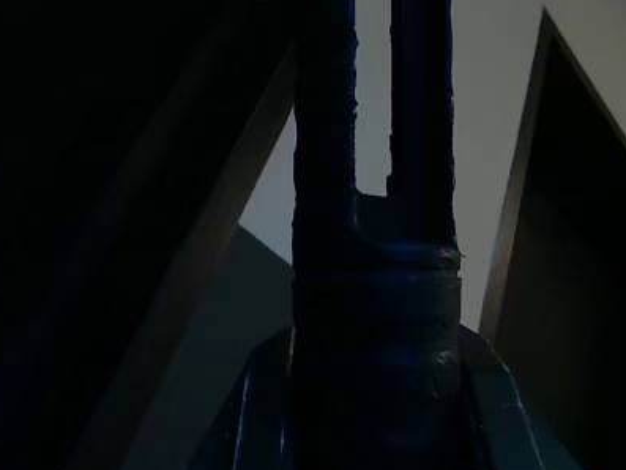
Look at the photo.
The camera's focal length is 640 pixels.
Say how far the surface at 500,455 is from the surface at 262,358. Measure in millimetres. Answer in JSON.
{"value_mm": 34}
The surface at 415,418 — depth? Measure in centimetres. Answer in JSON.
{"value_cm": 7.5}
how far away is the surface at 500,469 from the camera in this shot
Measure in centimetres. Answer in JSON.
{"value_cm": 7.0}
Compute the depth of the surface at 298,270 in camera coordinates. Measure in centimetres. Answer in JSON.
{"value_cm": 7.7}
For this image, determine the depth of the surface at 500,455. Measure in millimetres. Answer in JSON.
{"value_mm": 71}
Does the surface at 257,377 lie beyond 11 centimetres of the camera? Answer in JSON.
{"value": false}
